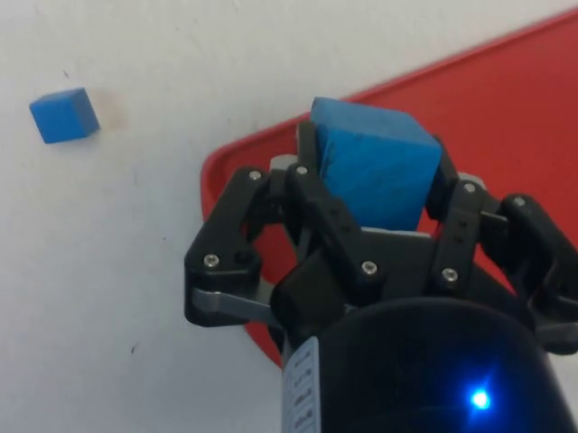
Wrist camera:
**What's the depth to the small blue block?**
The camera is 36.6 cm from the small blue block.

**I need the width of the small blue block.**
My estimate is 3.9 cm.

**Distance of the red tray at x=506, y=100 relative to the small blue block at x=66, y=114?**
~29.9 cm

